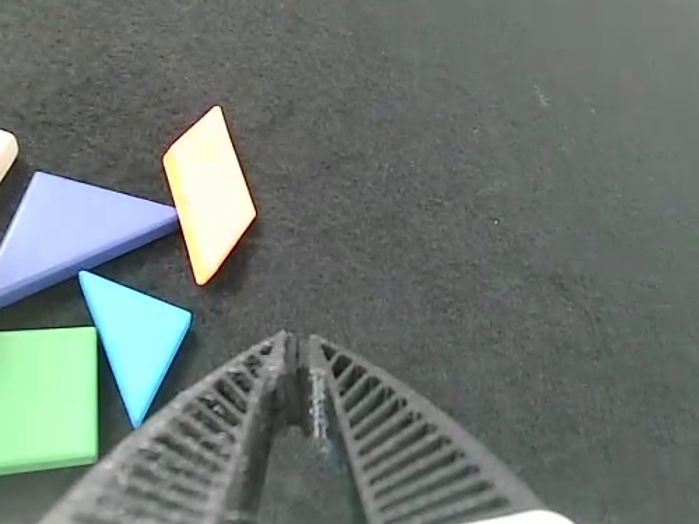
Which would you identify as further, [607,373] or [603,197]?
[603,197]

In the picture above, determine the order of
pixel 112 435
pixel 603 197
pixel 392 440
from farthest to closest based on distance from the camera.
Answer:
pixel 603 197, pixel 112 435, pixel 392 440

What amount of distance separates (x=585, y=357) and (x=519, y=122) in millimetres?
106

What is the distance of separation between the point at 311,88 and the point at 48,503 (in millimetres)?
166

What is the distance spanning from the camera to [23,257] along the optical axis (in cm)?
18.0

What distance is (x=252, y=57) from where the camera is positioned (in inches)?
9.67

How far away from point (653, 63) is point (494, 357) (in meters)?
0.20

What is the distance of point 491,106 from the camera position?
27.3 cm

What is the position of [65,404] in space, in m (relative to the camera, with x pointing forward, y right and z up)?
(0.165, -0.073, -0.037)

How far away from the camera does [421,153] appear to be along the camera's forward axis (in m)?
0.25

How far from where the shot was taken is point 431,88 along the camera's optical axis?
0.27 metres

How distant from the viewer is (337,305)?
207 mm

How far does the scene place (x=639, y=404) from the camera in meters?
0.23

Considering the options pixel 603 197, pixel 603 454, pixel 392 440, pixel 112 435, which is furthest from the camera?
pixel 603 197

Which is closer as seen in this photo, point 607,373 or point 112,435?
point 112,435

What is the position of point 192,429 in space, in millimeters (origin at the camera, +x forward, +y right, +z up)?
(98, -24, -26)

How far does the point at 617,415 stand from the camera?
0.22 meters

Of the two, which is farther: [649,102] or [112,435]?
[649,102]

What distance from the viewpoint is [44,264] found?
18.1 cm

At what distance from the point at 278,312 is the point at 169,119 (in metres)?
0.08

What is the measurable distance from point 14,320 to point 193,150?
0.244 feet

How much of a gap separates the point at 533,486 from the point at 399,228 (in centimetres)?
9.5

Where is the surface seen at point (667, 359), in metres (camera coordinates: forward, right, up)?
(0.238, 0.117, -0.036)
